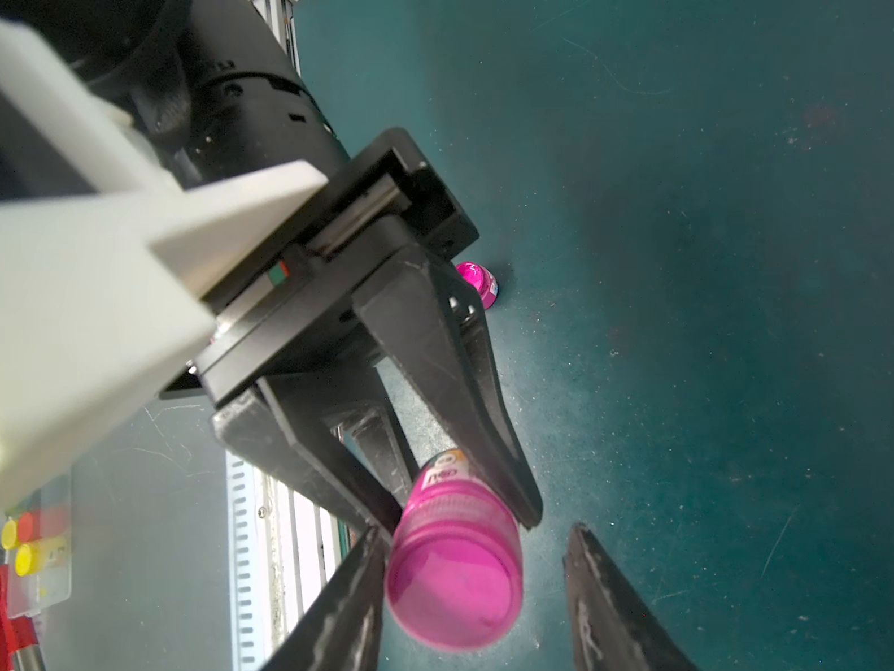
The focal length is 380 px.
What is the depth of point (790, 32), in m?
0.275
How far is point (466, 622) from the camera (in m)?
0.087
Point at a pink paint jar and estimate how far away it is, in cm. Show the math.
Location: (454, 575)
Endpoints: (394, 538), (522, 565)
Span in the image = √((522 − 394)² + (565 − 538)²) = 131 px
Actual span ≈ 3.0 cm
Distance from the camera = focal length × actual span / span in the image = 380 × 3.0 / 131 = 8.7 cm
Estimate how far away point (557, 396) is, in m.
0.293
